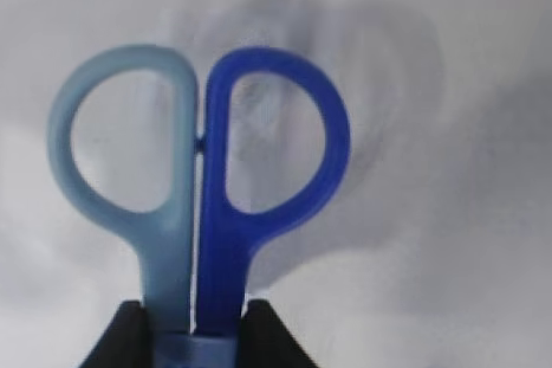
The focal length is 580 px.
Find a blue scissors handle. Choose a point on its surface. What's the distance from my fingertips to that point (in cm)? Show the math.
Where the fingertips would meet: pixel (190, 316), depth: about 12.1 cm
Blue scissors handle: pixel (232, 234), depth: about 10.7 cm
Ahead = object depth - fingertip depth = 10.7 - 12.1 = -1.4 cm
Right of the fingertips: about 0.8 cm
Down from the fingertips: about -1.8 cm
Total distance = sqrt(ahead^2 + right^2 + down^2) = sqrt((-1.4)^2 + 0.8^2 + (-1.8)^2) = 2.4 cm
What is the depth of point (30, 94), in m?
0.129
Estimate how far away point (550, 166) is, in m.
0.124
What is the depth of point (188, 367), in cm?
11.4
